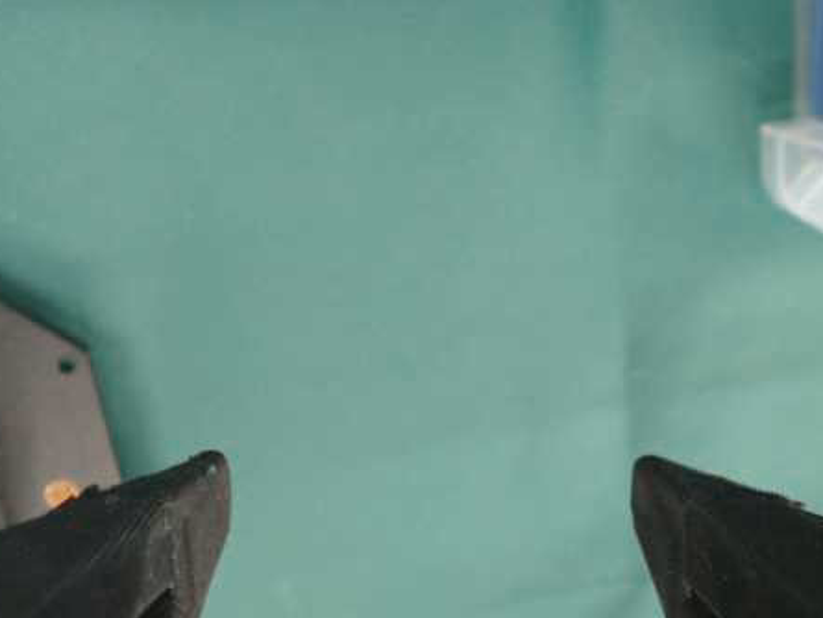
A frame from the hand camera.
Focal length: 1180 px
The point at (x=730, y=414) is 0.0 cm above the table.
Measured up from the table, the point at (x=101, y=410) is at 1.5 cm.
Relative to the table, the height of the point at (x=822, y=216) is 2.8 cm.
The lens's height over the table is 38.3 cm.
